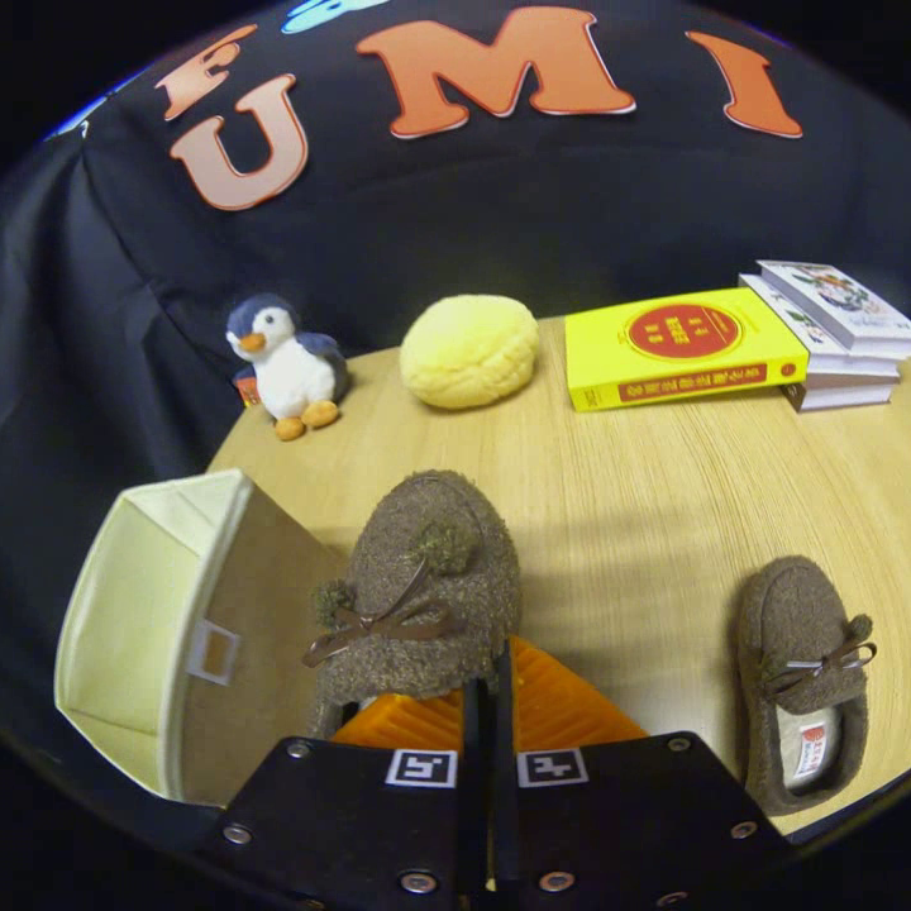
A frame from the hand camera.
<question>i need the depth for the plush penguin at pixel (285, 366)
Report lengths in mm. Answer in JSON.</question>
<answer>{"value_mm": 500}</answer>
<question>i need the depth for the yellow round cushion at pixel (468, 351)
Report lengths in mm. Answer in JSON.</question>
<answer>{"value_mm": 417}</answer>
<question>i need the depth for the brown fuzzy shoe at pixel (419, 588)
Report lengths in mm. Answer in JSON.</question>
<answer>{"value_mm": 126}</answer>
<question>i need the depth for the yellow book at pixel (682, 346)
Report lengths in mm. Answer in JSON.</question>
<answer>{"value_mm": 390}</answer>
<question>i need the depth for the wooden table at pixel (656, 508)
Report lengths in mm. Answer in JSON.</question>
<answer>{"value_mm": 334}</answer>
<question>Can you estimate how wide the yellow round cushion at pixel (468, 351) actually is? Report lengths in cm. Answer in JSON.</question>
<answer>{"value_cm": 15.6}</answer>
